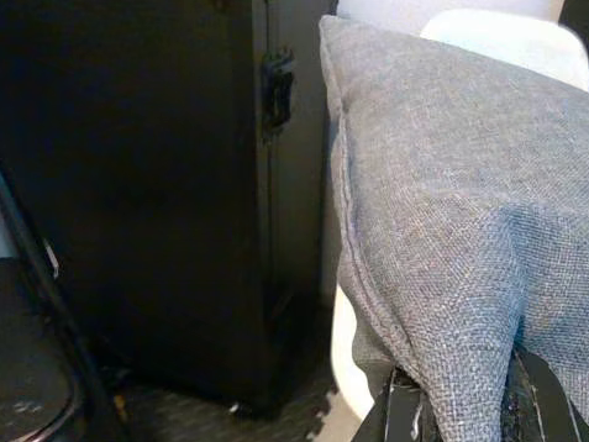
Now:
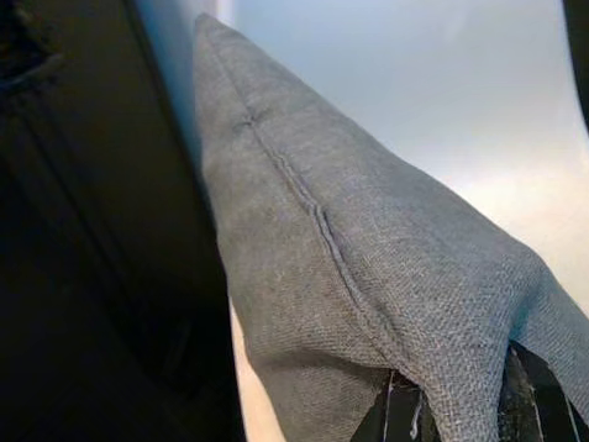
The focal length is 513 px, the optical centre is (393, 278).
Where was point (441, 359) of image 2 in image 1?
moved
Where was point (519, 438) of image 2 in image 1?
on the gripper
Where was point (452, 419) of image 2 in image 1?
moved
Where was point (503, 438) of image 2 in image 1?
on the gripper
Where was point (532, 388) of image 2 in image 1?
on the gripper
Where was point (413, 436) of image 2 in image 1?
on the gripper
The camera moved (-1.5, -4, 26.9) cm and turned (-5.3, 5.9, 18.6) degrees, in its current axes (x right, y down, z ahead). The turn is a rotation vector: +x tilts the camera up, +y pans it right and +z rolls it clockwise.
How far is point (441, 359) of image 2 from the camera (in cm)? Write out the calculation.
Same point in image 1: it moved, so can't triangulate
Depth ~ 8.4 cm
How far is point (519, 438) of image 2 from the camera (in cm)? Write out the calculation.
Same point in image 1: it moves with the camera, so can't triangulate
Depth ~ 7.4 cm
